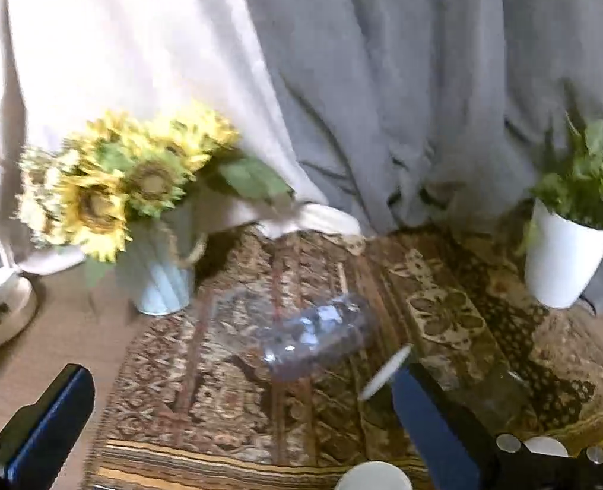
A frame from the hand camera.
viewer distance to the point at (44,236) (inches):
11.8
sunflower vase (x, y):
(162,269)
